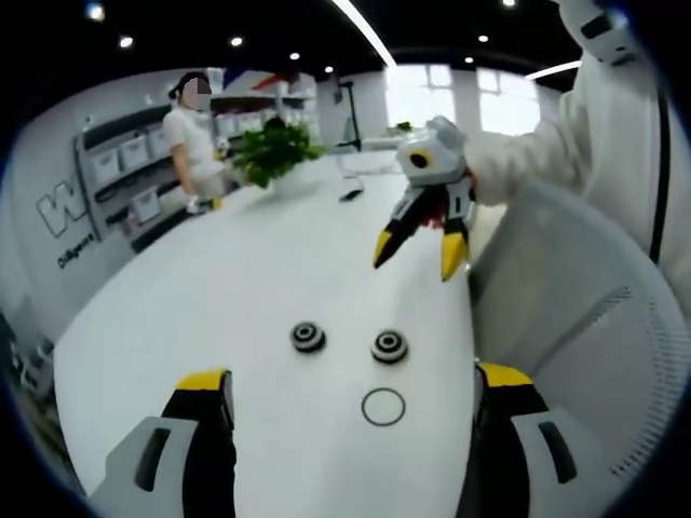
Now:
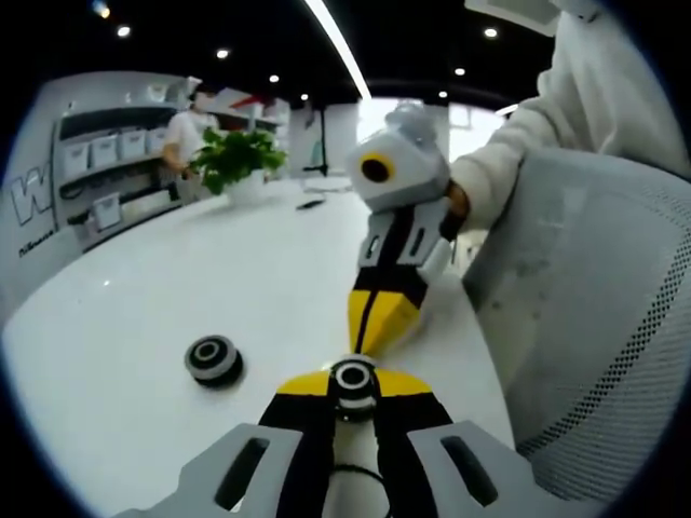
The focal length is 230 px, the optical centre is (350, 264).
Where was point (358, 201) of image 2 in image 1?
[393, 187]
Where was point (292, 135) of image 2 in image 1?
[320, 108]
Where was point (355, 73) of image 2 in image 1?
[378, 45]
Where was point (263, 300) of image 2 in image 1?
[330, 292]
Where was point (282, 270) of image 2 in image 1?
[339, 267]
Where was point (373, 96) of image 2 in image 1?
[398, 64]
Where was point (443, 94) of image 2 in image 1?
[469, 60]
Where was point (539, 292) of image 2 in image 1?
[513, 294]
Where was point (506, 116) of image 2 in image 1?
[536, 80]
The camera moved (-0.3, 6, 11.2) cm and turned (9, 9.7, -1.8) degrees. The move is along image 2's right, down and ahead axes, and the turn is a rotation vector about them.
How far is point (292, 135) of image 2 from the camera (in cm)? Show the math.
Same point in image 1: (320, 108)
Lens distortion: too large to triangulate
Estimated depth ≈ 460.1 cm
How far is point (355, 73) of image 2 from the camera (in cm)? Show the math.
Same point in image 1: (378, 45)
Lens distortion: too large to triangulate
Estimated depth ≈ 282.7 cm
